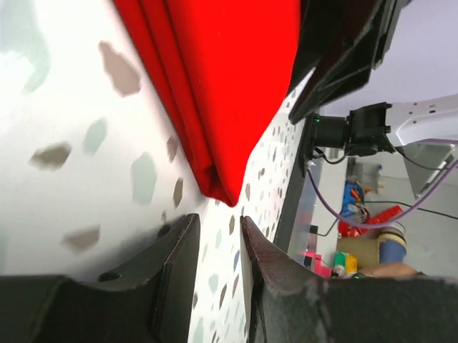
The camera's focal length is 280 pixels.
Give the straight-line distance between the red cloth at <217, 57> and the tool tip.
Roughly 3.2 inches
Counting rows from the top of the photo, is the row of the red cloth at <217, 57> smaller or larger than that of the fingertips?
Smaller
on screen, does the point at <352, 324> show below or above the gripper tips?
Below
